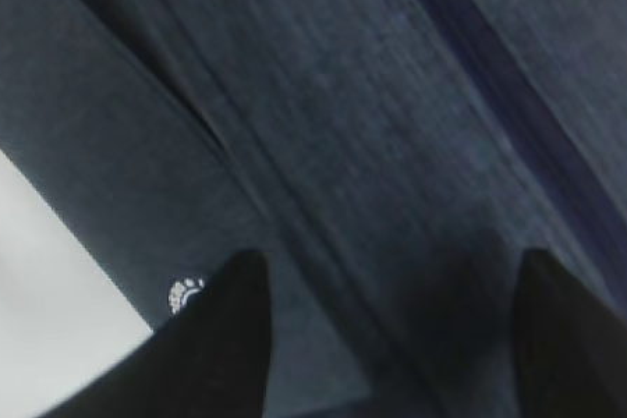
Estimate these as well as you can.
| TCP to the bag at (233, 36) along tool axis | 11 mm |
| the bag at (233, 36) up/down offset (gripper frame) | 48 mm up |
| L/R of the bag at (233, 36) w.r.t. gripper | Left |
